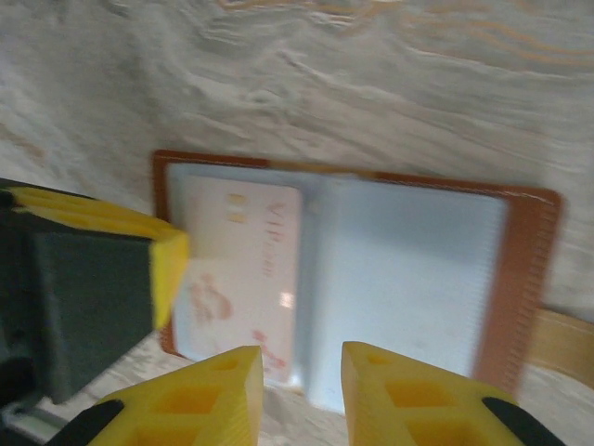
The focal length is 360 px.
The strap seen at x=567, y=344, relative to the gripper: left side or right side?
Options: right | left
right
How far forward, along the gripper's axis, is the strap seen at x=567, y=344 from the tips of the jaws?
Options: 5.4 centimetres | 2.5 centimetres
2.5 centimetres
